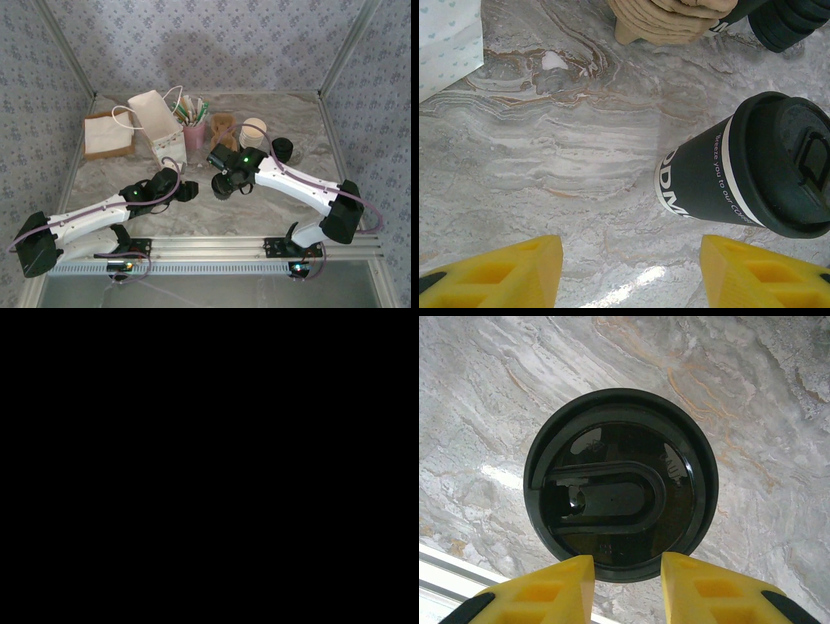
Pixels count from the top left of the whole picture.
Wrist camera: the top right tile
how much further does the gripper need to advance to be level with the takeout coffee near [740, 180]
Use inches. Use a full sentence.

Measured along the approach axis, the fingertips are short of the takeout coffee near [740, 180] by 1.8 inches.

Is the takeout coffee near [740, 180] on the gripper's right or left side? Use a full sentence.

Relative to my fingers, the takeout coffee near [740, 180] is on my right.

